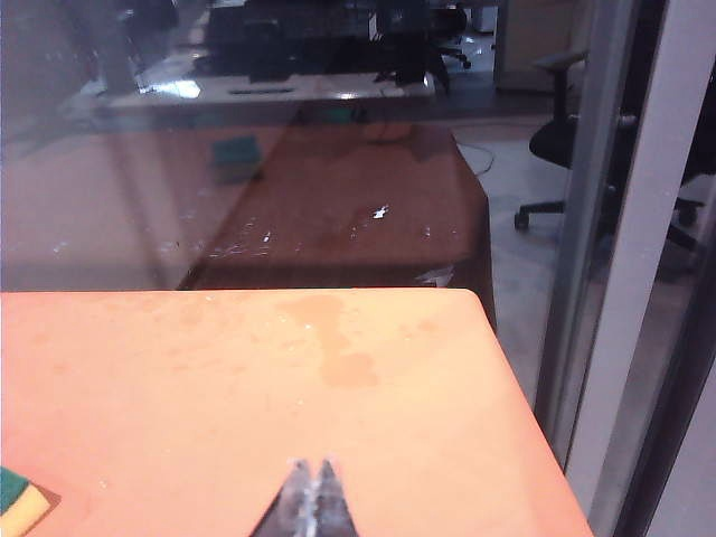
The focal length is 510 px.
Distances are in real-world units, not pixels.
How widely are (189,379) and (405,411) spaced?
165 mm

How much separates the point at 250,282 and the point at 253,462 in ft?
0.757

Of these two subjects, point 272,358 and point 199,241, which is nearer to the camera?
point 272,358

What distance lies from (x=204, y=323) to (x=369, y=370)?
160 mm

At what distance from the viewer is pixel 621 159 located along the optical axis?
1.522 ft

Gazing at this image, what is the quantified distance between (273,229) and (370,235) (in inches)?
4.65

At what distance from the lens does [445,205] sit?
0.633 meters

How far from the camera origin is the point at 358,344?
0.409 m

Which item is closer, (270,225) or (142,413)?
(142,413)

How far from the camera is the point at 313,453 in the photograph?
321 millimetres

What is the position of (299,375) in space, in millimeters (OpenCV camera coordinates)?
(-49, 81, 382)

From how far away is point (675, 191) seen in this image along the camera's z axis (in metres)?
0.364

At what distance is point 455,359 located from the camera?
15.24 inches

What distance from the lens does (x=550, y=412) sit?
2.137 feet

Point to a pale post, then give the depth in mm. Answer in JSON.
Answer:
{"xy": [638, 257], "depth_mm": 397}

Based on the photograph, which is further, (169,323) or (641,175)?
(169,323)

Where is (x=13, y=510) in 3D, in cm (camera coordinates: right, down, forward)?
(-19.4, 13.5, 28.0)

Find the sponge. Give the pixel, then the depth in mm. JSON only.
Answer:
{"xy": [17, 501], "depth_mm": 278}

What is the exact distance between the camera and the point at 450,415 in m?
0.340
